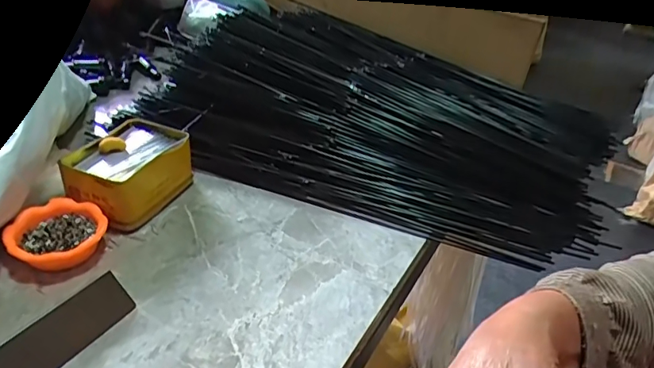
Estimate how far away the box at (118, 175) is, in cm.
48.7
